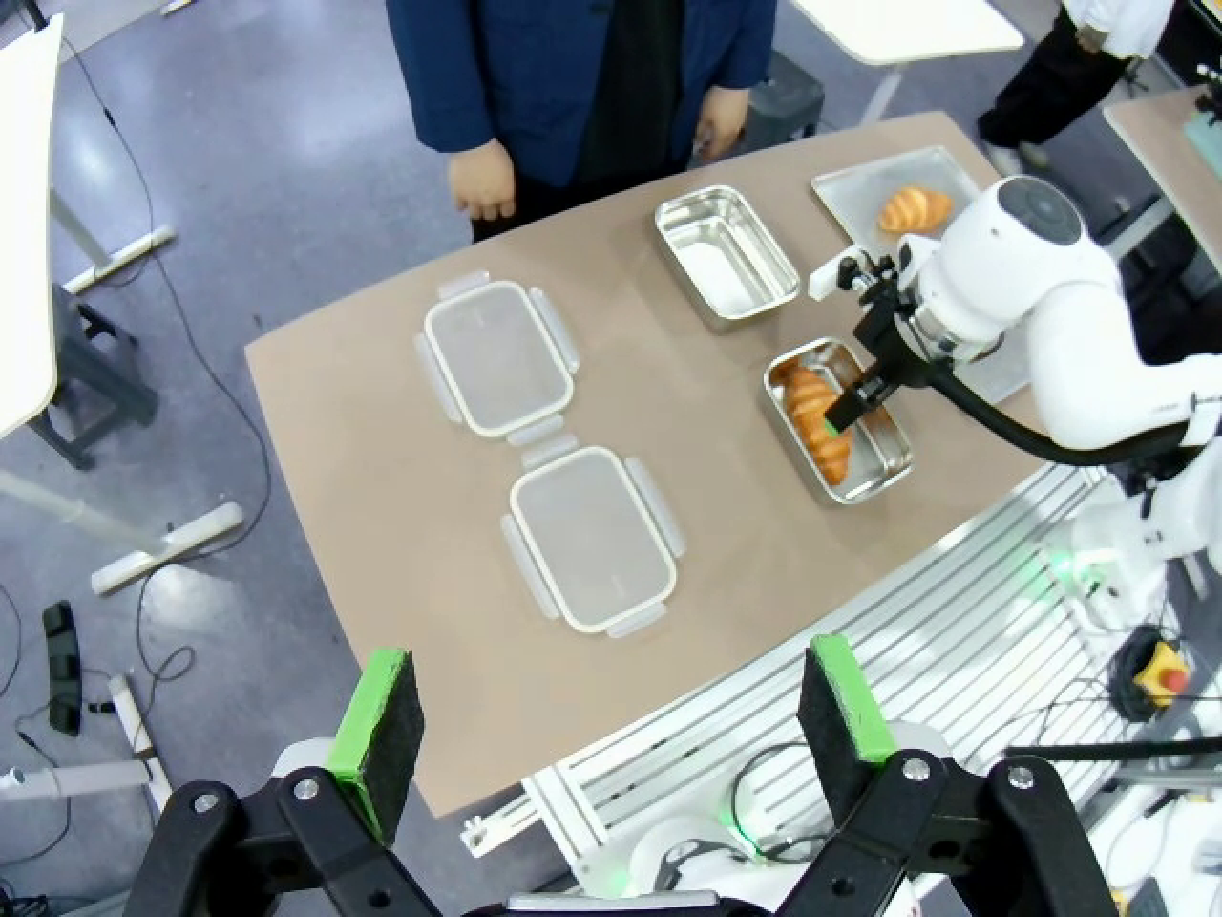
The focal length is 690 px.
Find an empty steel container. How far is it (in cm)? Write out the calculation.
Pixel: (728, 249)
Opposite edges: (687, 193), (764, 312)
Size in pixels = √((764 − 687)² + (312 − 193)²) = 142 px
Real size ≈ 18.2 cm
Distance = focal length × real size / size in pixels = 690 × 18.2 / 142 = 88.4 cm
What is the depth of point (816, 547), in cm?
76.2
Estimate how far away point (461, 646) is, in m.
0.69
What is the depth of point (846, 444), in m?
0.76
